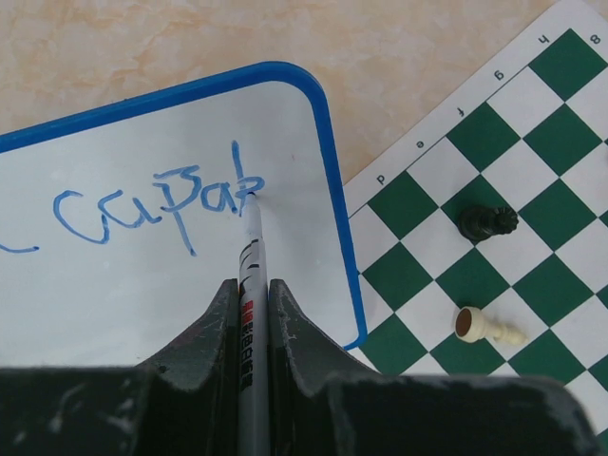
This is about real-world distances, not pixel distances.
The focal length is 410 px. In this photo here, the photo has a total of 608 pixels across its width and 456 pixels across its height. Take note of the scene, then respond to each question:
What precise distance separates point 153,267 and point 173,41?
21.2cm

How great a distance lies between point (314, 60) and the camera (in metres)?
0.32

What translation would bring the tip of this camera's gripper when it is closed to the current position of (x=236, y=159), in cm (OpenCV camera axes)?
(-1.1, -4.9, 1.8)

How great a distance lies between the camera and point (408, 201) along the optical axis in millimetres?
309

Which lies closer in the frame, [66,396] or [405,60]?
[66,396]

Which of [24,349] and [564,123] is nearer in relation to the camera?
[24,349]

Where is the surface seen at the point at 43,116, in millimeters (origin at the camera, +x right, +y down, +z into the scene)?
(-226, -97, 336)

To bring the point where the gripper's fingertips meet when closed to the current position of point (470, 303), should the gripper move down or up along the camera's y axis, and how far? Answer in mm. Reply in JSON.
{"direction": "down", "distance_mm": 32}

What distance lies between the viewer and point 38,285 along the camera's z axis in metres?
0.21

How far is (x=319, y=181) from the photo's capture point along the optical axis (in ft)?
0.58

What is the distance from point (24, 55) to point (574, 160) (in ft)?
1.47

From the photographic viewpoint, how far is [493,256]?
30.3cm

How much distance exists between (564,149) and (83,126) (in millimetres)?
306

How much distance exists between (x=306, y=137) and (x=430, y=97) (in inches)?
7.33

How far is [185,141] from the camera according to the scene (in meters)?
0.16

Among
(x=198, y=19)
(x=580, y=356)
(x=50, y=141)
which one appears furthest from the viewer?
(x=198, y=19)

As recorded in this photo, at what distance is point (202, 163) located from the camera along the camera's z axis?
0.546 ft

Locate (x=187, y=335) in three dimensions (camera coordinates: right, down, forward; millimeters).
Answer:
(-26, 24, 89)

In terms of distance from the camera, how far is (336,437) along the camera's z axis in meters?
0.03

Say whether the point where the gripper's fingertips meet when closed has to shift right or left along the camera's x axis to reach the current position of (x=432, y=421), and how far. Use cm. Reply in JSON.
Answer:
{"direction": "right", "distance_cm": 2.7}

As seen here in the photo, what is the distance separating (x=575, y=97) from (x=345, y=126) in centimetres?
15.9

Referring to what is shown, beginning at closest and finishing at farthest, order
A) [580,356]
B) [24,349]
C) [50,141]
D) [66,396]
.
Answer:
[66,396], [50,141], [24,349], [580,356]

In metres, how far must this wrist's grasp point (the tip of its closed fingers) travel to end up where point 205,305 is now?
0.10

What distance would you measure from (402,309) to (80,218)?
0.22 m

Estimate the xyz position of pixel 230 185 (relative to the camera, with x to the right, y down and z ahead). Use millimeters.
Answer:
(-32, -18, 176)

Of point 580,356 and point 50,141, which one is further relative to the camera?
point 580,356

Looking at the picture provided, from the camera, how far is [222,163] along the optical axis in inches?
6.58
